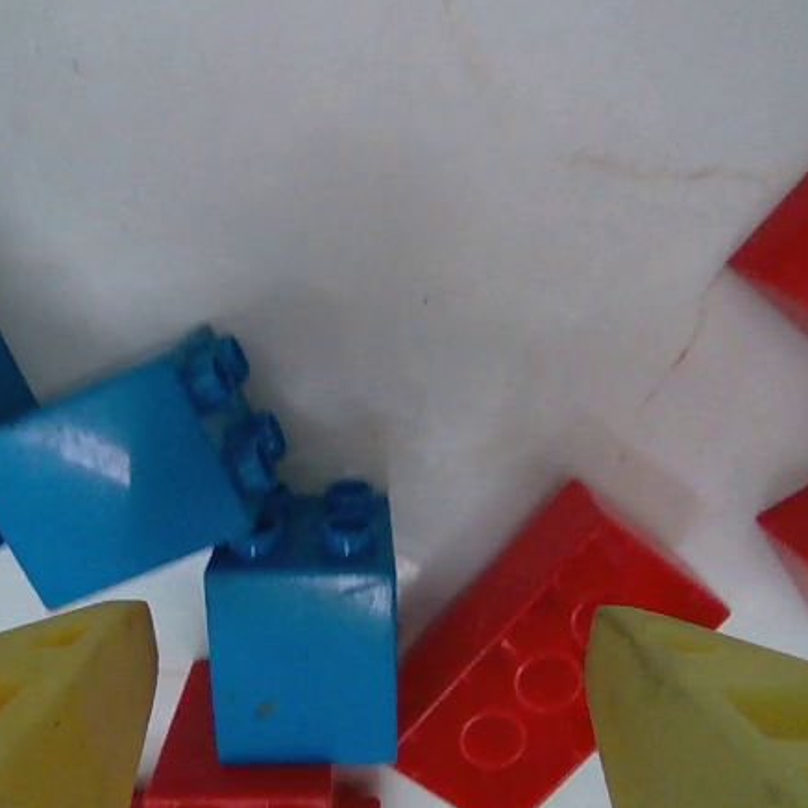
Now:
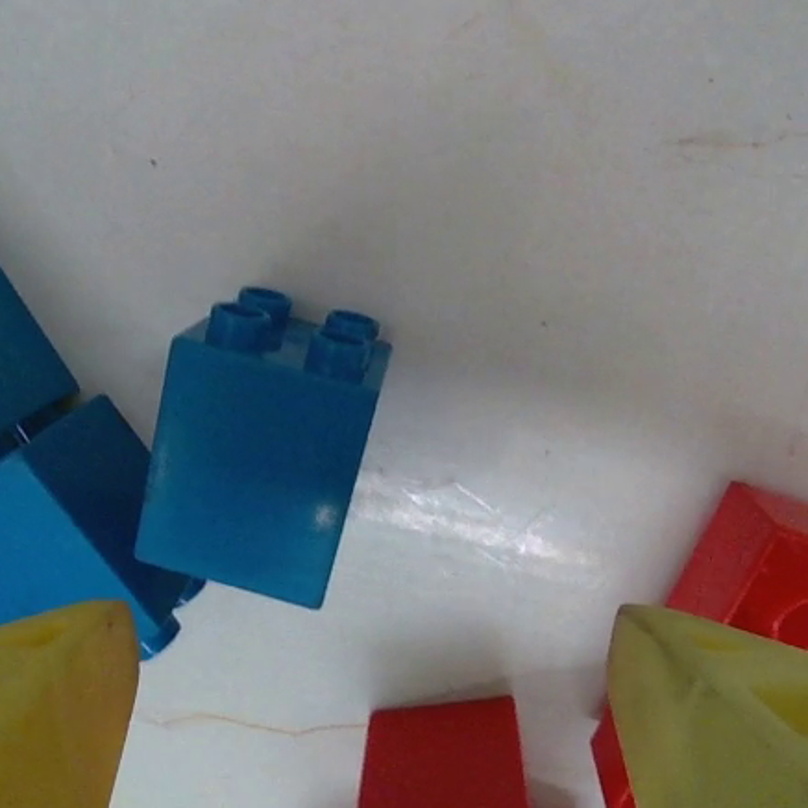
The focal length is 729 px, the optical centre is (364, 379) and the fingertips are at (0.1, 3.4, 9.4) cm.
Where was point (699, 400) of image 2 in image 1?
[554, 398]
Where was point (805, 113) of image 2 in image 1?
[680, 155]
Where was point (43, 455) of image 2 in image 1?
out of view
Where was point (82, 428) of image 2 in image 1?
out of view
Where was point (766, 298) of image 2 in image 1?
[624, 316]
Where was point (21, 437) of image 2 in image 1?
out of view
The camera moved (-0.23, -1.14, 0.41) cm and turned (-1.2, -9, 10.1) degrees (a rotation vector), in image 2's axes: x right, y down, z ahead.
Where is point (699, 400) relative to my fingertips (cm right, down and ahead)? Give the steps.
Same point in image 1: (554, 398)
Lens distortion: small
With the camera's turn undone = (554, 398) rotated by (1.2, 9, -10.1) degrees = (681, 337)
Disparity in y = 337 − 400 = -63 px
Pixels from centre = 337 − 379 = -42 px
Depth = (focal length × move down − pixels from centre × move ahead) / disparity = (729 × (-1.14) − (-42) × 0.41) / (-63) = (-831.06 − (-17.22)) / (-63) = -813.84 / (-63) = 12.9 cm
Right of the camera = (x − centre x) × depth / focal length = (699 − 364) × 12.9 / 729 = 5.9 cm
Down from the camera = (y − centre y) × depth / focal length = (400 − 379) × 12.9 / 729 = 0.4 cm
Offset = (right, down, depth) − fingertips = (5.9, 0.4, 12.9) − (0.1, 3.4, 9.4) = (5.8, -3.0, 3.5) cm
Between the fingers? no
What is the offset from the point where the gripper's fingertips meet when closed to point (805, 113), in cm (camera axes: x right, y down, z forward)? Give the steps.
Same point in image 1: (680, 155)
Lens distortion: small
With the camera's turn undone = (680, 155) rotated by (1.2, 9, -10.1) degrees = (778, 52)
Disparity in y = 52 − 113 = -61 px
Pixels from centre = 52 − 379 = -327 px
Depth = (focal length × move down − pixels from centre × move ahead) / disparity = (729 × (-1.14) − (-327) × 0.41) / (-61) = (-831.06 − (-134.07)) / (-61) = -696.99 / (-61) = 11.4 cm
Right of the camera = (x − centre x) × depth / focal length = (805 − 364) × 11.4 / 729 = 6.9 cm
Down from the camera = (y − centre y) × depth / focal length = (113 − 379) × 11.4 / 729 = -4.2 cm
Offset = (right, down, depth) − fingertips = (6.9, -4.2, 11.4) − (0.1, 3.4, 9.4) = (6.8, -7.6, 2.0) cm
Between the fingers? no
